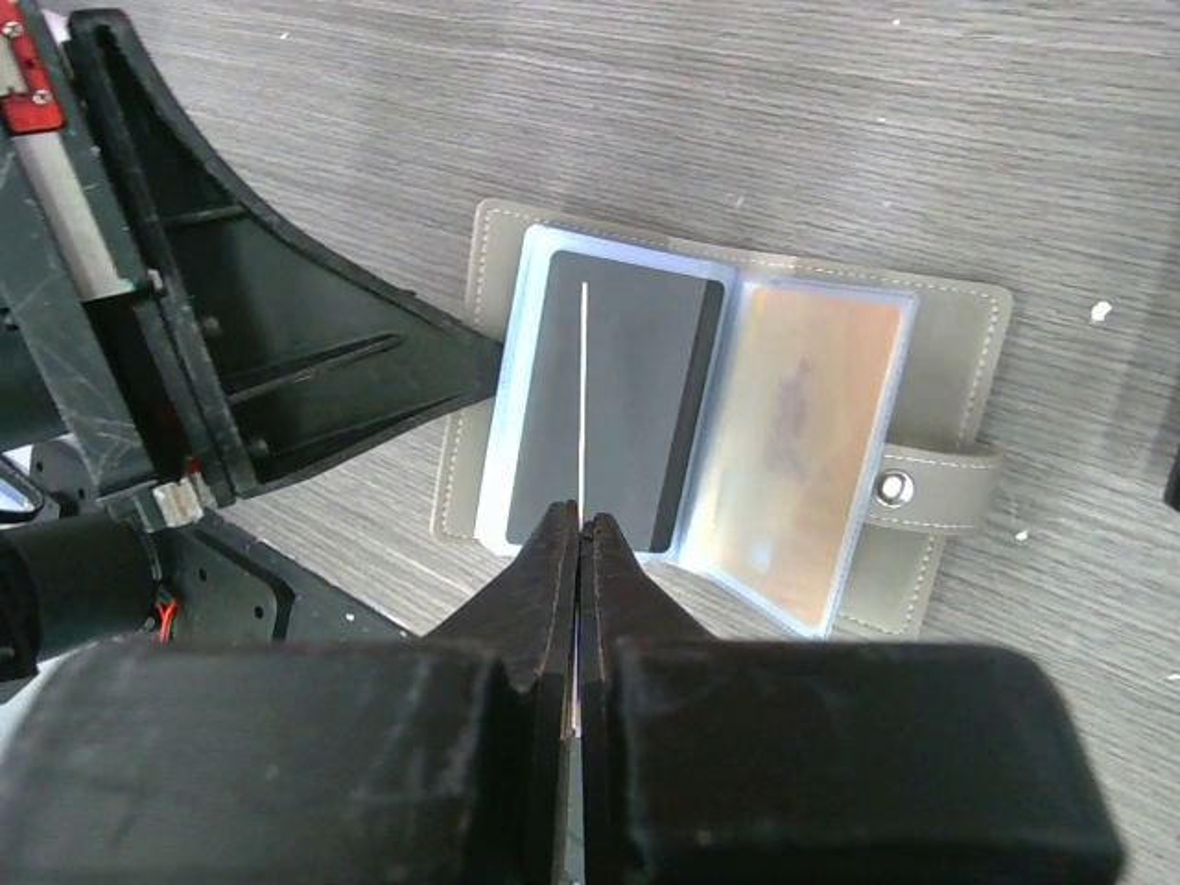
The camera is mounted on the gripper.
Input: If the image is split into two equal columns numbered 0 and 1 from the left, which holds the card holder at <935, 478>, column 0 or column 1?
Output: Column 1.
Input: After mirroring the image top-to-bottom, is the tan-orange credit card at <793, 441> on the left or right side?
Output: Right.
